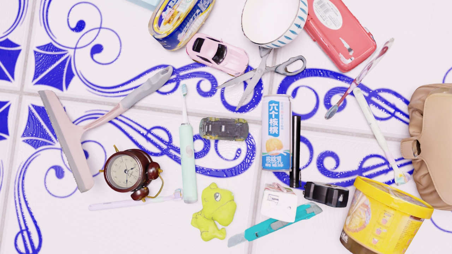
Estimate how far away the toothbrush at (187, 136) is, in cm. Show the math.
Opposite edges: (183, 84), (190, 203)
Actual size across the line of sight ≈ 22.5 cm
Size in the image = √((190 - 183)² + (203 - 84)²) = 119 px
Focal length ≈ 320 px
Depth = focal length × actual size / size in the image = 320 × 22.5 / 119 = 60.5 cm
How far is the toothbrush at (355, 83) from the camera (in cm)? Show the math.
Opposite edges: (393, 37), (325, 118)
Actual size across the line of sight ≈ 19.1 cm
Size in the image = √((393 - 325)² + (118 - 37)²) = 106 px
Depth = focal length × actual size / size in the image = 320 × 19.1 / 106 = 57.7 cm
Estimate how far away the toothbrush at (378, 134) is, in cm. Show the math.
Opposite edges: (352, 90), (406, 182)
Actual size across the line of sight ≈ 18.9 cm
Size in the image = √((406 - 352)² + (182 - 90)²) = 107 px
Depth = focal length × actual size / size in the image = 320 × 18.9 / 107 = 56.5 cm
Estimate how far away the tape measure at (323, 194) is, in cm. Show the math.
Opposite edges: (304, 189), (348, 199)
Actual size across the line of sight ≈ 7.7 cm
Size in the image = √((348 - 304)² + (199 - 189)²) = 45 px
Depth = focal length × actual size / size in the image = 320 × 7.7 / 45 = 54.8 cm
